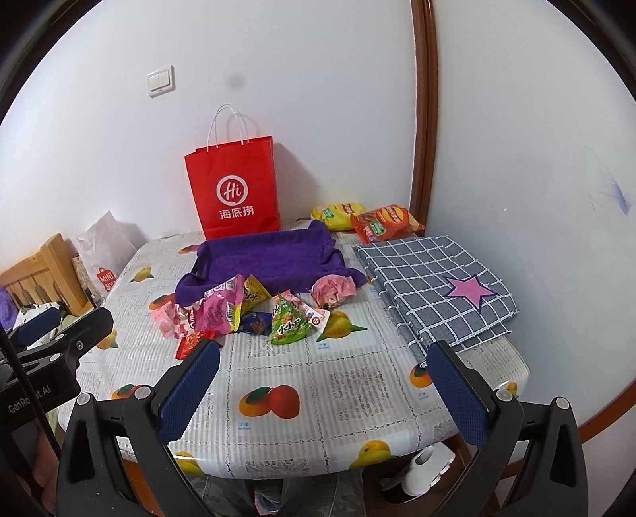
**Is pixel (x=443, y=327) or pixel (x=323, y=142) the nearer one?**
Pixel (x=443, y=327) is nearer the lens.

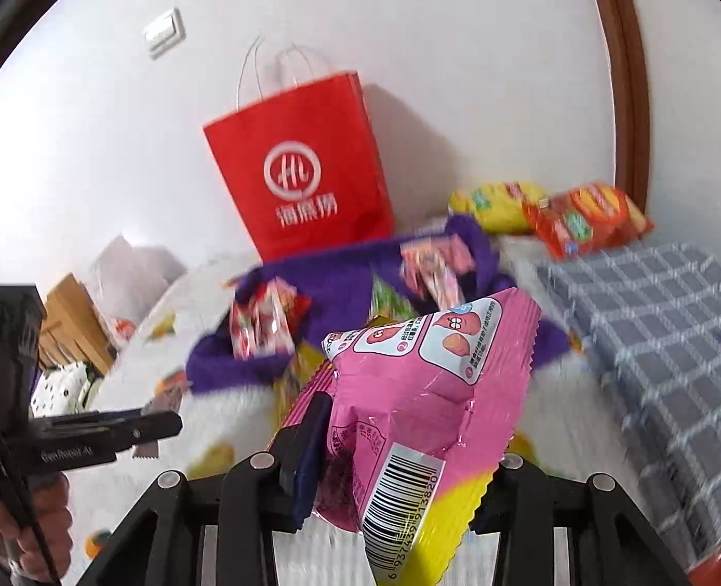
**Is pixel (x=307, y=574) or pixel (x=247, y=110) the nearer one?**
Pixel (x=307, y=574) is nearer the lens.

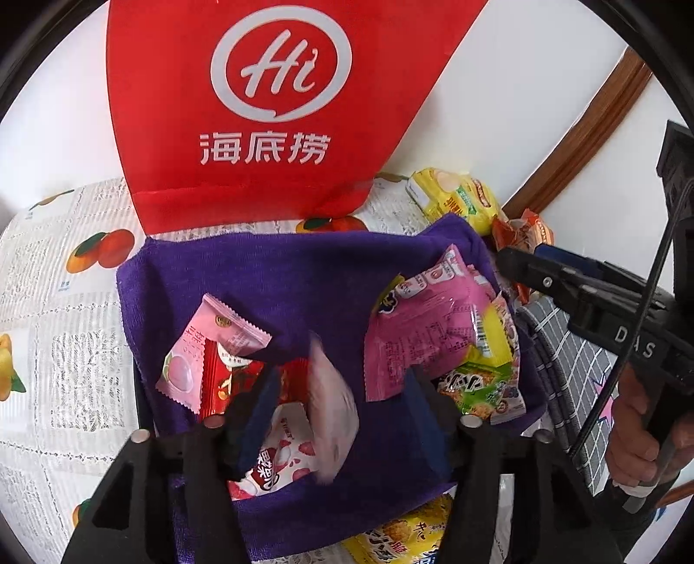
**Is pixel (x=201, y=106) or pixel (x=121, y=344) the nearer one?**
Pixel (x=201, y=106) is nearer the lens.

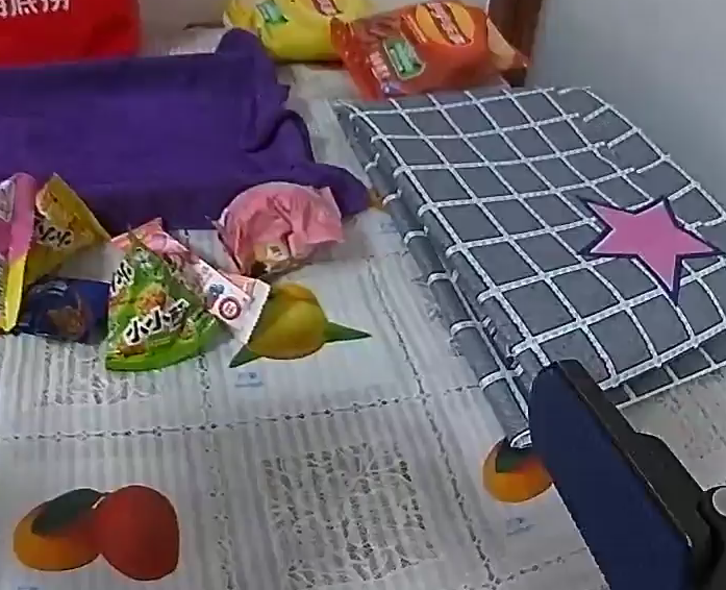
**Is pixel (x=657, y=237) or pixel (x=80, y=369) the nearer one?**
Pixel (x=80, y=369) is nearer the lens.

